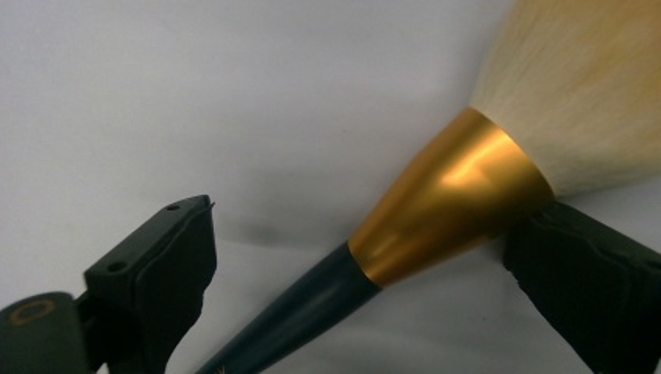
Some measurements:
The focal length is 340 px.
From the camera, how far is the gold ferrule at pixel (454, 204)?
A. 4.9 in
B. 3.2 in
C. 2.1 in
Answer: B.
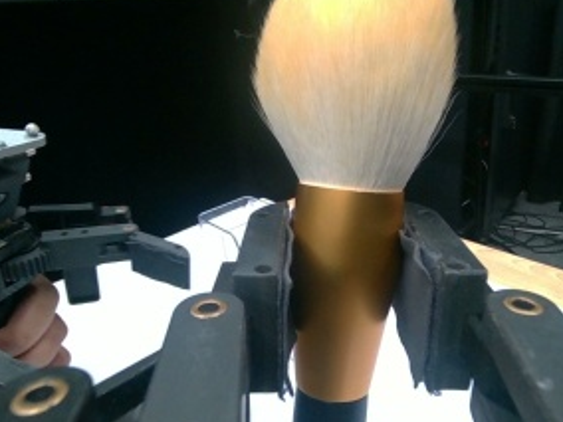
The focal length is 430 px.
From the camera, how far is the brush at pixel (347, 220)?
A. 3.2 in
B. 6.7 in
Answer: A.
